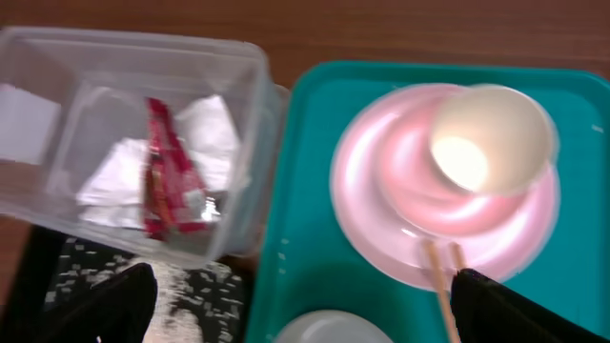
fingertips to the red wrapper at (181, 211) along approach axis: 0.170 m
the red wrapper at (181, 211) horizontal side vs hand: left
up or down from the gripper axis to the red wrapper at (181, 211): down
